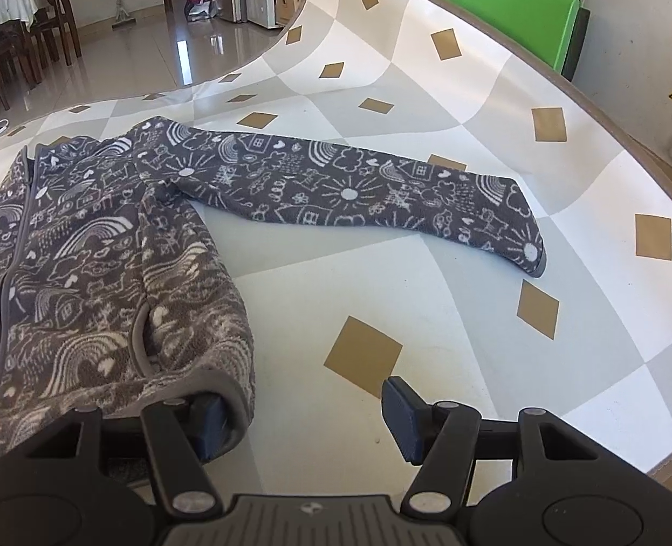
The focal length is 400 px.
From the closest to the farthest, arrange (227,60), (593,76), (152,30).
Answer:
(593,76)
(227,60)
(152,30)

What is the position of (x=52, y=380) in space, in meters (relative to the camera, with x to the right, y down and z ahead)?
(-0.179, 0.067, 0.202)

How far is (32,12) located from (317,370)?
113.12 inches

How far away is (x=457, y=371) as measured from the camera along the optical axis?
27.0cm

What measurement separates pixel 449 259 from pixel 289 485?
21.3 cm

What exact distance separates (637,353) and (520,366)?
13.9cm

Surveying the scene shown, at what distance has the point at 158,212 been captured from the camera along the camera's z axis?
32.7 centimetres

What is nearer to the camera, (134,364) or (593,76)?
(134,364)

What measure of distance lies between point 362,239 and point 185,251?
144mm

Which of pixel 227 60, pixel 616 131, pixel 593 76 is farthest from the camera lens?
pixel 227 60

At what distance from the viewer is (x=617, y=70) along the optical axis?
3.046ft

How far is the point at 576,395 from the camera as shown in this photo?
269 millimetres

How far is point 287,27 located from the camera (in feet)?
2.541

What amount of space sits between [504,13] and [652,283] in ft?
1.247

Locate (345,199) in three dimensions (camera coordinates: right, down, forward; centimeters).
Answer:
(0.9, -6.7, 36.6)

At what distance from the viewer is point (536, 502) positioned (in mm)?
52

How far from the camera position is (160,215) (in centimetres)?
32.6

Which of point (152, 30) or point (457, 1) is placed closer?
point (457, 1)

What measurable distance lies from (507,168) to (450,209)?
142 mm

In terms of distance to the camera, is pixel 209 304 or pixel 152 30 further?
pixel 152 30

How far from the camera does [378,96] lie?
0.566 m

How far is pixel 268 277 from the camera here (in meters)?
0.305

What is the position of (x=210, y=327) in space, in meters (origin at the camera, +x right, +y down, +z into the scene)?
(-0.078, 0.034, 0.241)
